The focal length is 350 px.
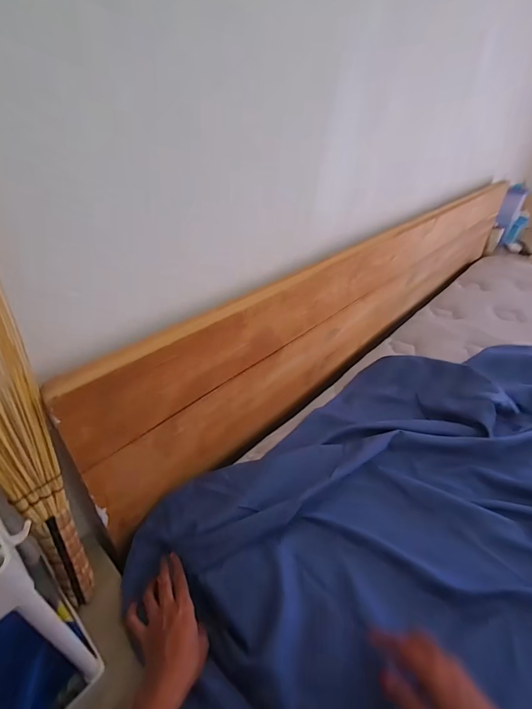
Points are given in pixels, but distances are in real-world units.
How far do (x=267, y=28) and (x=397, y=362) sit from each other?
0.698 m

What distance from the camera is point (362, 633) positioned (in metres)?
0.432

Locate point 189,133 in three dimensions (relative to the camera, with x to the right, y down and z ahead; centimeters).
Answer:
(-13.5, -39.2, 61.7)

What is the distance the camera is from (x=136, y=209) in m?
0.604

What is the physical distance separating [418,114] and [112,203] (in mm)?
611

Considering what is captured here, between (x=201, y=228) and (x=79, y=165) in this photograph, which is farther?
(x=201, y=228)

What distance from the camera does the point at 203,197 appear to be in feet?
2.199

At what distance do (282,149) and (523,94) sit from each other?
4.439 feet

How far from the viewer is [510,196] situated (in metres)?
1.494

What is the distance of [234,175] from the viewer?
677mm

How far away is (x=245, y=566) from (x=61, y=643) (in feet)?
0.768

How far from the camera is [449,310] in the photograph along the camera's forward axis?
1110mm

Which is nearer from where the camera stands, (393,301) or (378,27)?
(378,27)

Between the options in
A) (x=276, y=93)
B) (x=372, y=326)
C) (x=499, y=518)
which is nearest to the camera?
(x=499, y=518)

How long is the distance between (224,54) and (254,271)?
36.8cm

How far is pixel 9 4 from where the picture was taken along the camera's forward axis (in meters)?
0.397

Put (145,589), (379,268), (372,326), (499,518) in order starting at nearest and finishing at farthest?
(145,589), (499,518), (379,268), (372,326)

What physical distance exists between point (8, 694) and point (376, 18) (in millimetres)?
955

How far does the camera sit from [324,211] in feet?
2.394

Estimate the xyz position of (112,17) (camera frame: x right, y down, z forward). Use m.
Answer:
(-0.215, -0.473, 0.488)

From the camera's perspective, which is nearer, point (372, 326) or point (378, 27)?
point (378, 27)

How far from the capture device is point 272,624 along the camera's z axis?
44.1 cm

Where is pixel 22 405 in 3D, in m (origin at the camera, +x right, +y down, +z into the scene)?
(-0.246, 0.051, 0.351)
